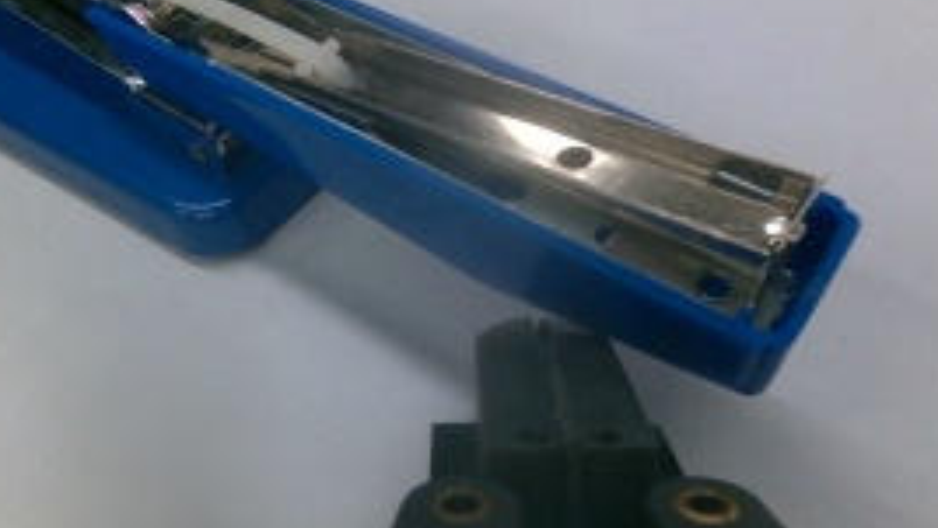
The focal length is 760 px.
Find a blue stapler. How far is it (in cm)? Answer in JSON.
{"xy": [208, 92], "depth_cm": 11.4}
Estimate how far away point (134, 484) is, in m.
0.110
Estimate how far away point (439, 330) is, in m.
0.123
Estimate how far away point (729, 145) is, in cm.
14.5
